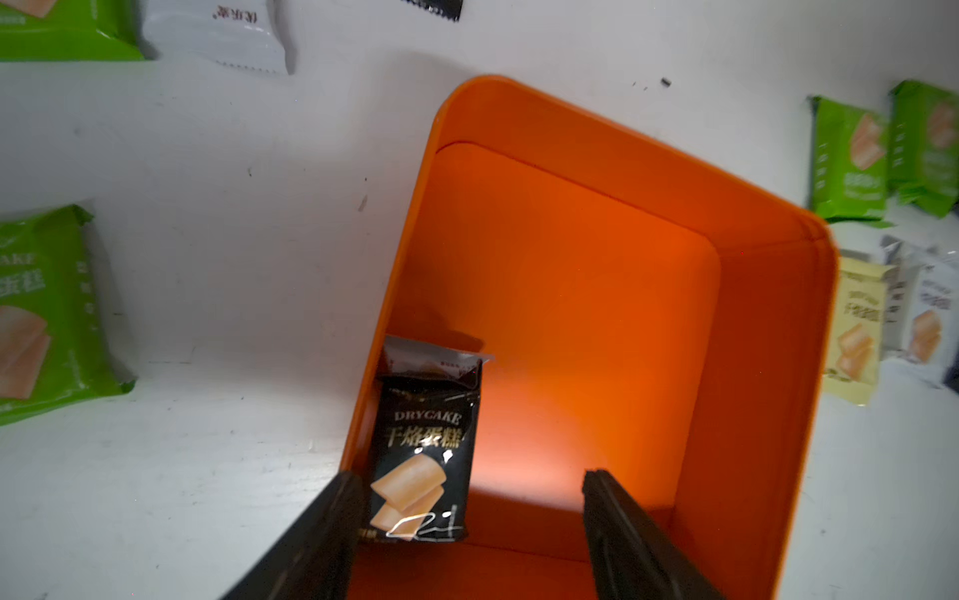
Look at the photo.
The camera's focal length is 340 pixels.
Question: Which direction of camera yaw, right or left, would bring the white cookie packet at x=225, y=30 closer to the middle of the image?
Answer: left

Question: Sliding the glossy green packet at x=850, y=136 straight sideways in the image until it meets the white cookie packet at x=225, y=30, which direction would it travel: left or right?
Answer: left

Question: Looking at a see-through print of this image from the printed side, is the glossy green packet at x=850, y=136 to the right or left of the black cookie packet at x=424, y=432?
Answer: right

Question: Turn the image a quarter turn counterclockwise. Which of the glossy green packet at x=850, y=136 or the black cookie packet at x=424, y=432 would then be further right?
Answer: the black cookie packet

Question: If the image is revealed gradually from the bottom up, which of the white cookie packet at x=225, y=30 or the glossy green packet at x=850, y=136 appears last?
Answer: the white cookie packet

